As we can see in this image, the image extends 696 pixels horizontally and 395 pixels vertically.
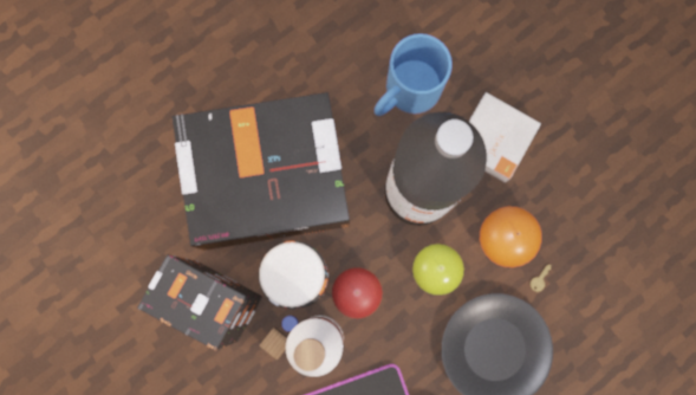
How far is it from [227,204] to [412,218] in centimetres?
22.1

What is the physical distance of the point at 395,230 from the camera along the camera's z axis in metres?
0.881

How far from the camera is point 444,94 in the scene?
0.907m

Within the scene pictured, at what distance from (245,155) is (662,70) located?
0.571m

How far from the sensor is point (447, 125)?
581mm

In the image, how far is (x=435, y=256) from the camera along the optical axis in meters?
0.821

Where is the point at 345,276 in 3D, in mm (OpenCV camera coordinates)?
(-3, 96, 824)

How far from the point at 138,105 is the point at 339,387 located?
0.448 meters

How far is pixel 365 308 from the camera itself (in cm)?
81.5

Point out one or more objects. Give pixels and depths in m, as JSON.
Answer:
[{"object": "jar", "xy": [293, 274], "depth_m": 0.774}, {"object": "block", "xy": [274, 343], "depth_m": 0.833}, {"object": "box", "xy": [502, 135], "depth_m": 0.869}, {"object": "plate", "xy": [496, 350], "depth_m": 0.854}]

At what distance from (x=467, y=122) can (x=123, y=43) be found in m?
0.506

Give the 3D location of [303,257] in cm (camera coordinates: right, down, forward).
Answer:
(-5.1, 6.9, 77.7)

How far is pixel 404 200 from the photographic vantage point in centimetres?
73.6

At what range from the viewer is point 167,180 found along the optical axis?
2.922 feet

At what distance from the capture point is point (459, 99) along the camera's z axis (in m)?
0.906
